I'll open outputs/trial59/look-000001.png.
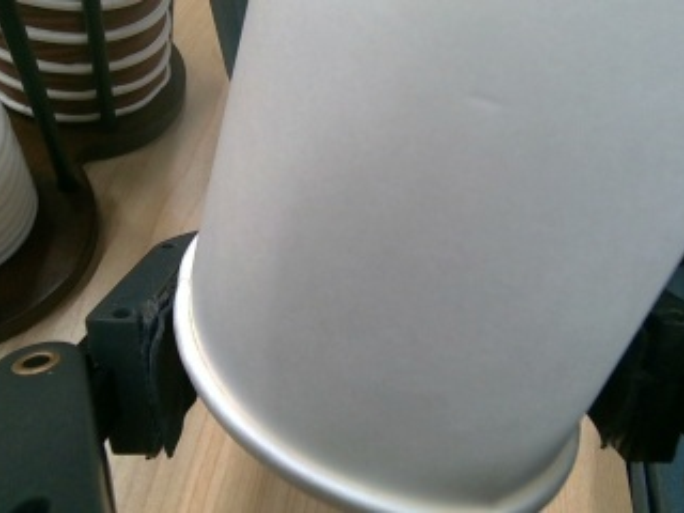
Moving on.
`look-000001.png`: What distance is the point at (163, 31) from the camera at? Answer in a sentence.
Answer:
It's about 21.0 centimeters away.
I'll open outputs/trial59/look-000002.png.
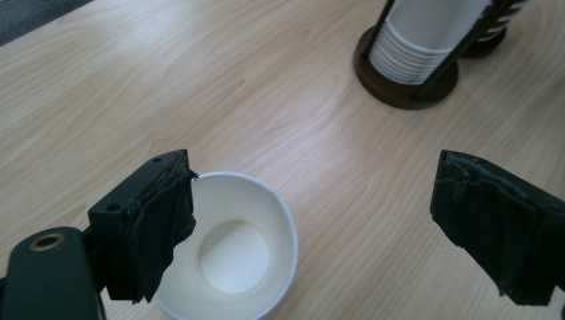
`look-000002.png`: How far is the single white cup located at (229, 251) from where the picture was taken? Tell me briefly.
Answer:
Around 22.3 centimeters.
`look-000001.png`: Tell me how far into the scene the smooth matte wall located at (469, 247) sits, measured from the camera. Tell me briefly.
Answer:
5.1 centimeters or so.
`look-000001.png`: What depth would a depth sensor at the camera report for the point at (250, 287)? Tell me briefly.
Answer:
6.1 centimeters.
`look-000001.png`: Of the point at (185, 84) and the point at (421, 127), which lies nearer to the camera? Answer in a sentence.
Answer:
The point at (421, 127) is closest.
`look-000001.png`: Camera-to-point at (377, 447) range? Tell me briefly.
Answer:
6.1 centimeters or so.
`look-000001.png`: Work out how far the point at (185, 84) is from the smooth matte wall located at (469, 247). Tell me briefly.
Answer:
Straight line: 23.7 centimeters.
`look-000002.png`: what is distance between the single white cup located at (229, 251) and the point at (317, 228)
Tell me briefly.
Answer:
About 7.2 centimeters, straight-line.
